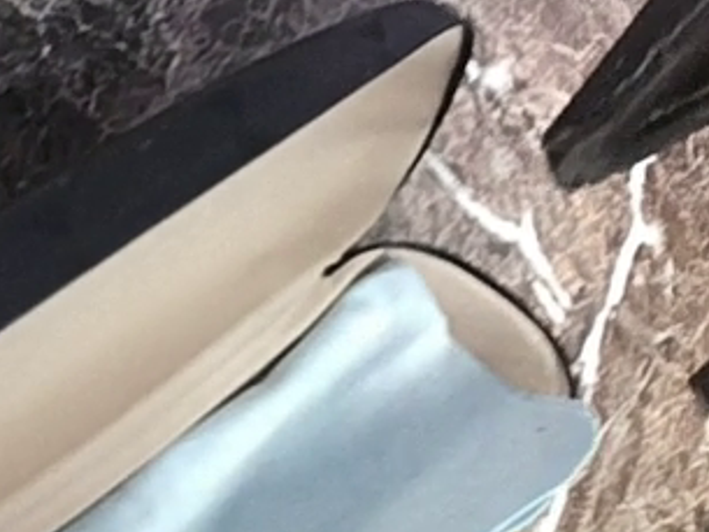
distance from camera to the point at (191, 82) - 15.6 cm
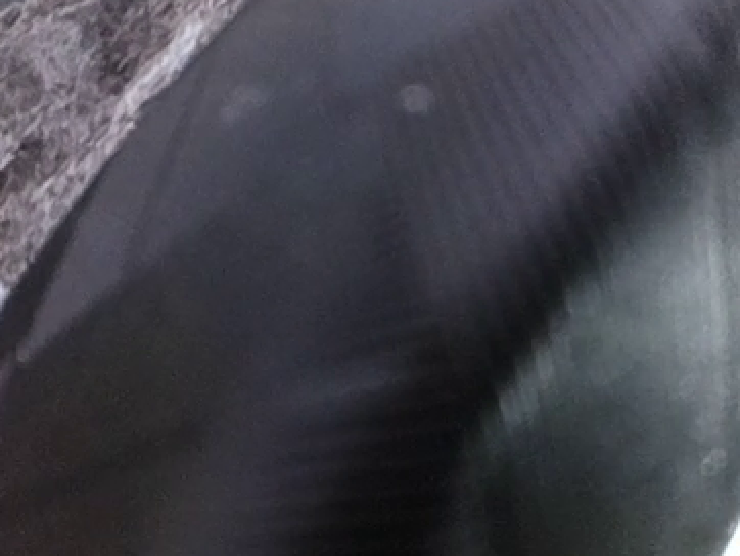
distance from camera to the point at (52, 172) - 8.8 cm
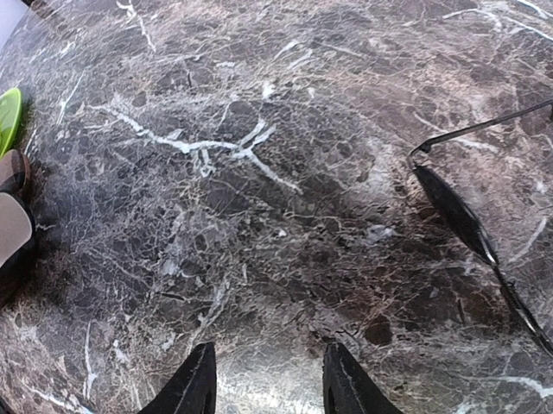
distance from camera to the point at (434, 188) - 12.5 cm
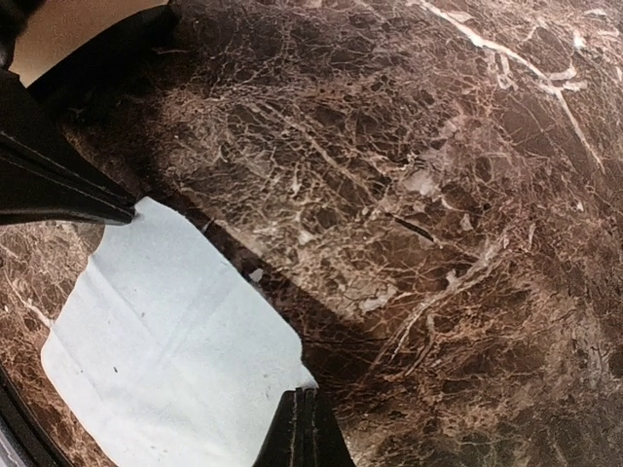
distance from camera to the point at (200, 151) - 14.5 cm
